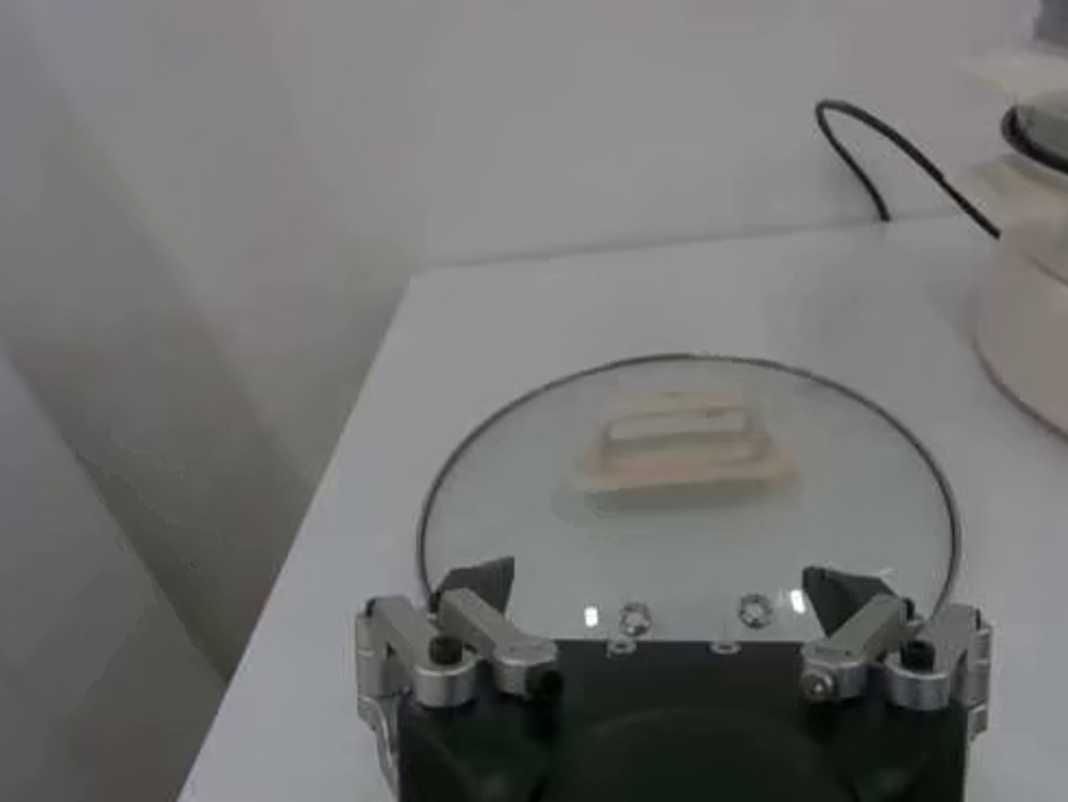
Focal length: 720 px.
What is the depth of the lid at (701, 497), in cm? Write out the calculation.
True span ≈ 28.5 cm
Opposite edges: (428, 497), (949, 497)
Apparent span = 949 - 428 = 521 px
Depth = focal length · true span / apparent span = 720 · 28.5 / 521 = 39.4 cm
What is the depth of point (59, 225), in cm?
62.4
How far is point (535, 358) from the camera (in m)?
0.532
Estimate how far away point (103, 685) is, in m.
0.604
